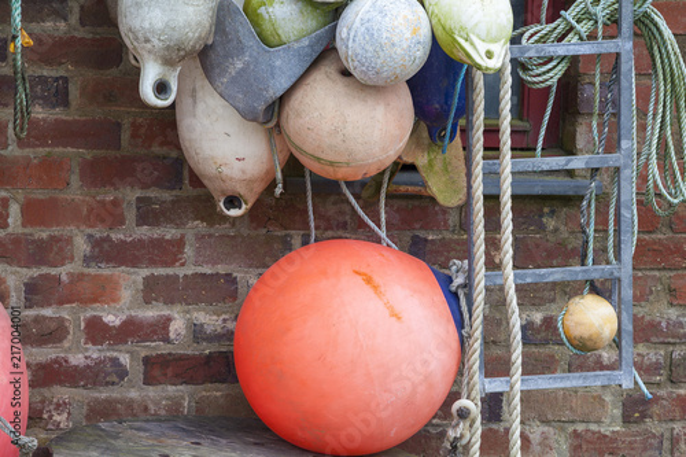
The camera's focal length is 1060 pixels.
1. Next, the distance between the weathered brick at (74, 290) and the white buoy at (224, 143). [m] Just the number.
0.55
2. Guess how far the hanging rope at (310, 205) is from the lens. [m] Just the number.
2.25
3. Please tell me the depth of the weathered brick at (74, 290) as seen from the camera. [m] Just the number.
2.34
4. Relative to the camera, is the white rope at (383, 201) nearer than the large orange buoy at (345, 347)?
no
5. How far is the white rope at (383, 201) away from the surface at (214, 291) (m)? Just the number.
0.44
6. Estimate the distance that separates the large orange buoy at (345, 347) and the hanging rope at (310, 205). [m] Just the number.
0.43
